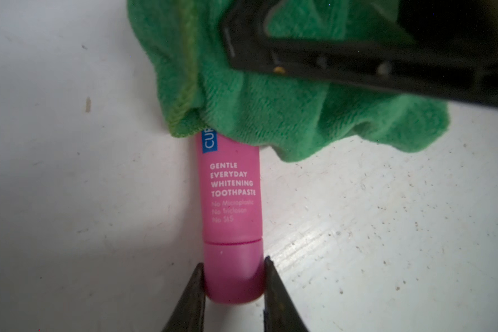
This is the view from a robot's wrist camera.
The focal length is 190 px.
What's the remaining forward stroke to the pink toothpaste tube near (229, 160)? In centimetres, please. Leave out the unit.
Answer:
1.4
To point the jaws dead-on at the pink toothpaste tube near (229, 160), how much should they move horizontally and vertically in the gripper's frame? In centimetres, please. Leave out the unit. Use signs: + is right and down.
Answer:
(-0.1, -5.1)
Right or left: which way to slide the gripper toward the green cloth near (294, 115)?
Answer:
right
